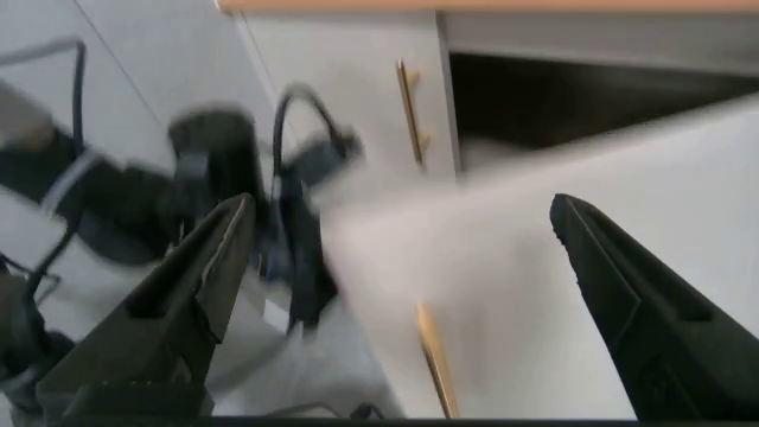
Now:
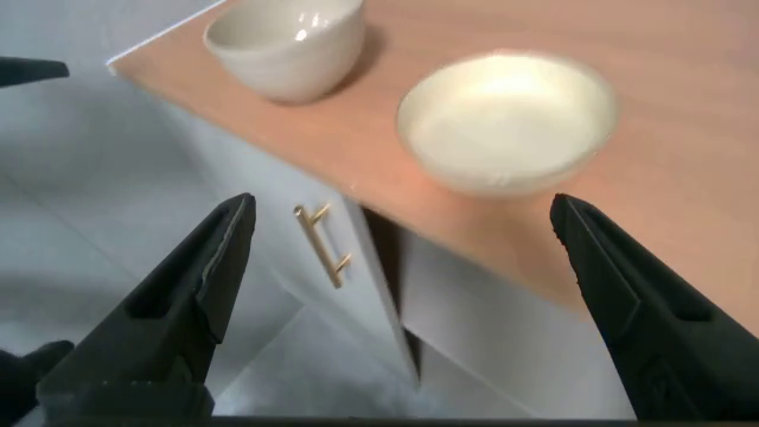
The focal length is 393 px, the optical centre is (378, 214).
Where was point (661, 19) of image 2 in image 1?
out of view
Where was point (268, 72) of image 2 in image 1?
out of view
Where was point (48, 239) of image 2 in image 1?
[156, 146]
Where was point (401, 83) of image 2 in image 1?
out of view
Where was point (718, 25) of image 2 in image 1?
out of view
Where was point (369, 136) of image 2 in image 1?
out of view
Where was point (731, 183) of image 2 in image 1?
out of view
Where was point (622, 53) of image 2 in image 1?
out of view
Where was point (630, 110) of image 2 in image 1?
out of view
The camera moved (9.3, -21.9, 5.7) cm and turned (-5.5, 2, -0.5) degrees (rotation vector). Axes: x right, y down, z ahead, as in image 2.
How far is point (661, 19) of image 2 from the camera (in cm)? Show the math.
Match in image 1: out of view, so can't triangulate
Depth by eye ≈ 38.7 cm
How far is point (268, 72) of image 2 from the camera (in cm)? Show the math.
Match in image 1: out of view, so can't triangulate
Depth by eye ≈ 29.0 cm
